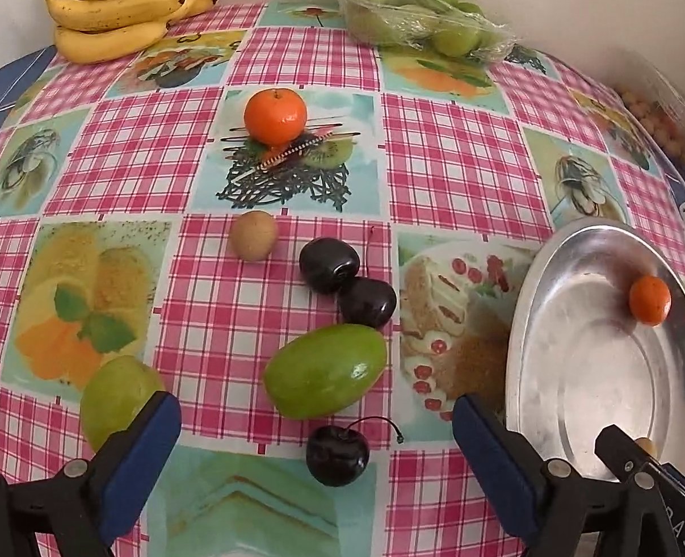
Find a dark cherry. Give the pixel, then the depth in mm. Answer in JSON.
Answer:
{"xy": [336, 455], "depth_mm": 132}

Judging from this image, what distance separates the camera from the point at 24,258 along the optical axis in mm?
170

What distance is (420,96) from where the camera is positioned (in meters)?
0.254

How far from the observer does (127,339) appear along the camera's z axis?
0.525ft

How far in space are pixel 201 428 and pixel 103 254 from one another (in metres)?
0.123

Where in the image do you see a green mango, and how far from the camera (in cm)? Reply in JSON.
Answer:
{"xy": [325, 370], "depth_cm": 13.5}

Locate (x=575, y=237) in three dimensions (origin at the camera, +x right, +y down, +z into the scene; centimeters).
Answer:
(14.4, -2.7, 18.0)

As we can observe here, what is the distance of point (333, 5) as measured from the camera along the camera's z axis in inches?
12.93

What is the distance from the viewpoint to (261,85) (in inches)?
9.55

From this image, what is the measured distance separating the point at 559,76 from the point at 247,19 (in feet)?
1.253

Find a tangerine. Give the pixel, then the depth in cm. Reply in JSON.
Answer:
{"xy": [276, 115], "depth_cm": 19.4}

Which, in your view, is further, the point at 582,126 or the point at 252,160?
the point at 582,126

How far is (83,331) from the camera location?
158 mm

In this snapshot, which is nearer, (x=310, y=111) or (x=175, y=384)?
(x=175, y=384)

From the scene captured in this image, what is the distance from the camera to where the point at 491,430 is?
8.9cm

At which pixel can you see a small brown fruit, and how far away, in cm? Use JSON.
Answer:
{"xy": [253, 235], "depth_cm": 16.7}

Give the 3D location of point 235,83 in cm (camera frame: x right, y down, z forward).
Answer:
(-8.3, -16.1, 24.3)

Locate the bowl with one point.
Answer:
(532,318)

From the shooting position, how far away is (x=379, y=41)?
0.899ft

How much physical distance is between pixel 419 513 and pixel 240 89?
30.8cm

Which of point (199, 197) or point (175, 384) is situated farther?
point (199, 197)

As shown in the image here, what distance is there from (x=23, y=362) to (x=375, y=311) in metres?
0.216
